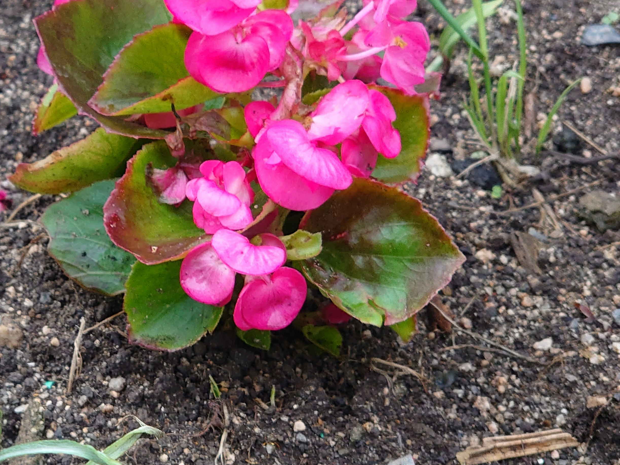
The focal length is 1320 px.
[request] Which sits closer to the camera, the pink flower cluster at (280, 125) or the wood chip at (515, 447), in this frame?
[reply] pink flower cluster
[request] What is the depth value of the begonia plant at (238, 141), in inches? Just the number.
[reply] 21.6
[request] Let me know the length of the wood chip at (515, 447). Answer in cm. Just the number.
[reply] 5.4
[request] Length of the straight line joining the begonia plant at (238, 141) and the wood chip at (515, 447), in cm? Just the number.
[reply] 18.8
